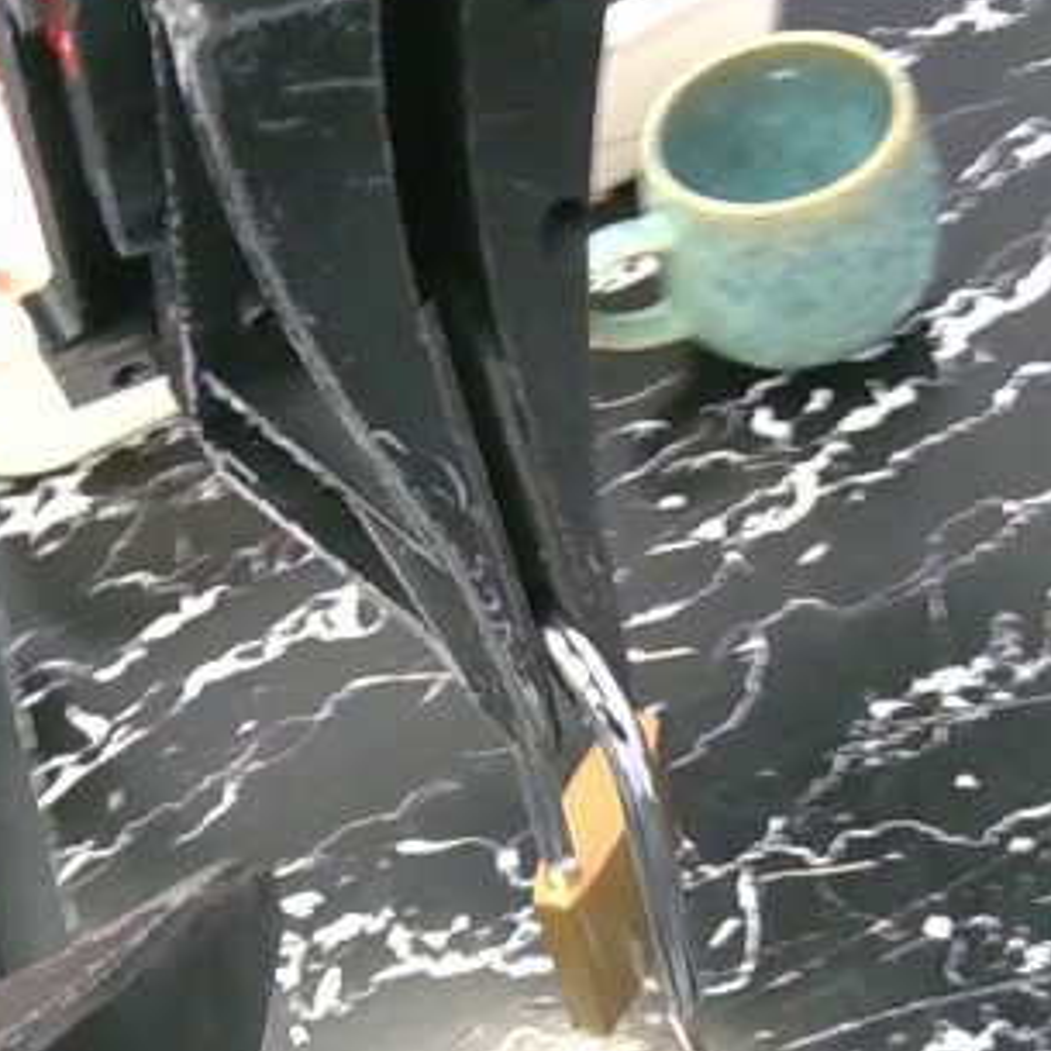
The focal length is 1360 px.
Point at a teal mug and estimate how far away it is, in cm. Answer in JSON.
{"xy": [783, 229], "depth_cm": 44.5}
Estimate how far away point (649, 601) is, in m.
0.483
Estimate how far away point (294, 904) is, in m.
0.456
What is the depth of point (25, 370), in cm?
50.9
